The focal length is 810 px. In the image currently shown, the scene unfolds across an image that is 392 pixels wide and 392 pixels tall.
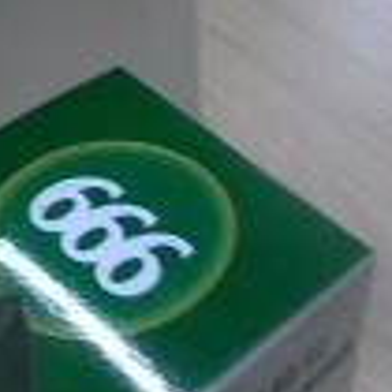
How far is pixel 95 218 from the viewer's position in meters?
0.173

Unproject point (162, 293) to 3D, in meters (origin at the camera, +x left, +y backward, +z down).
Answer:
(0.006, -0.159, 0.019)

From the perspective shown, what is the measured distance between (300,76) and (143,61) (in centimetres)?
8.4

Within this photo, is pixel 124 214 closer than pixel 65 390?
No

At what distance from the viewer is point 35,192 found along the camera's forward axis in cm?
18.0

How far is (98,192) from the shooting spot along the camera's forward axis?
0.179 m

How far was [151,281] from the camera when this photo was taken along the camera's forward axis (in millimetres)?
161

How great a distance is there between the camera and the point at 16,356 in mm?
95

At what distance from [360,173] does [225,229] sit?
125mm

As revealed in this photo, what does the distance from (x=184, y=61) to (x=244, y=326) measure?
0.137m

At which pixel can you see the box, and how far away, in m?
(117, 304), 0.158 m

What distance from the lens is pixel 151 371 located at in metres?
0.147

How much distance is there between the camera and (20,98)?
0.748 ft

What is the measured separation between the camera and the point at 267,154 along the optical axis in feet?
0.957

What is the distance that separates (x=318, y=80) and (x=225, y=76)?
0.036m

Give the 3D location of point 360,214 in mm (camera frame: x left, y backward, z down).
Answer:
(-56, -270, 6)
